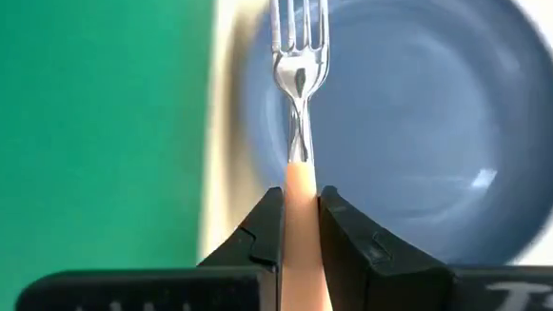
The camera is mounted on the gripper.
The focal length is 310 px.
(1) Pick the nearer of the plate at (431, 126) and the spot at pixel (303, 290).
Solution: spot at pixel (303, 290)
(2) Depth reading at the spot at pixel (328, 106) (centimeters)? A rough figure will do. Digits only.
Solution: 24
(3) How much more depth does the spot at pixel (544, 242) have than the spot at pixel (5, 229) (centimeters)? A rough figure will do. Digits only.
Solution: 4
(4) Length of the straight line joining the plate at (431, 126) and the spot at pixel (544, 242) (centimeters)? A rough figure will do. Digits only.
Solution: 12
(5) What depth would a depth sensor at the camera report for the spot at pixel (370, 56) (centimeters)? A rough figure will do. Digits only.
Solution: 25
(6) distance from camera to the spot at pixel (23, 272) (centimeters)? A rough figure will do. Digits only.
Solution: 20
